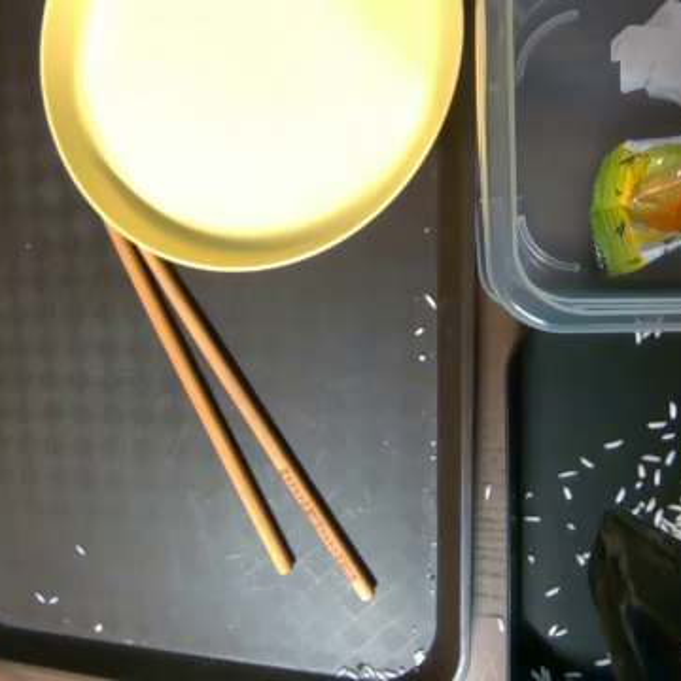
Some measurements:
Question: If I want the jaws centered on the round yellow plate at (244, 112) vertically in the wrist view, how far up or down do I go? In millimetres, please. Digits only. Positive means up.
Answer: +49

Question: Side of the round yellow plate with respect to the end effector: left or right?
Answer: left

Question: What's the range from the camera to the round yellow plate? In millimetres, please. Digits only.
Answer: 277

